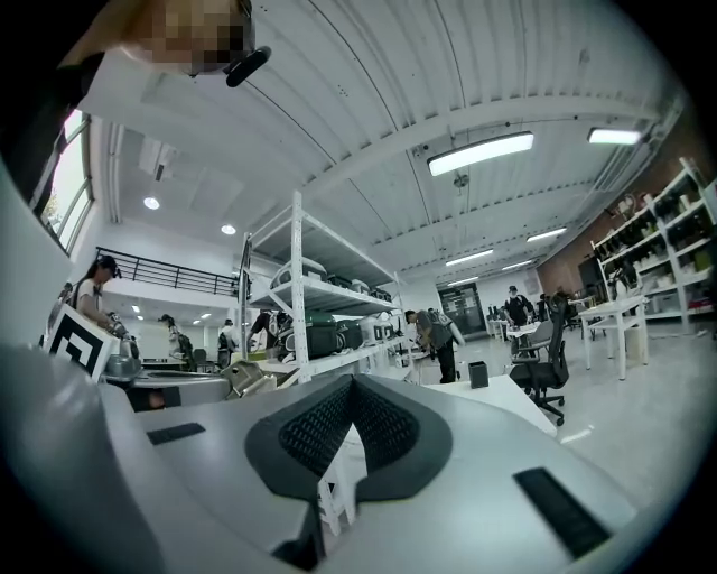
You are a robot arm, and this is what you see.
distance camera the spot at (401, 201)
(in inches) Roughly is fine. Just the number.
87
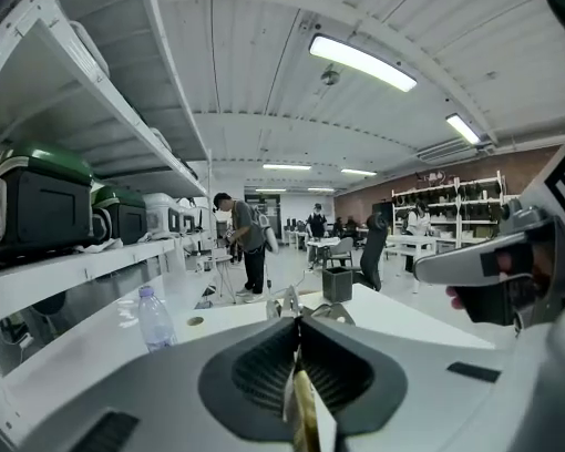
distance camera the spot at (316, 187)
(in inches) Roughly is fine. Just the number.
180
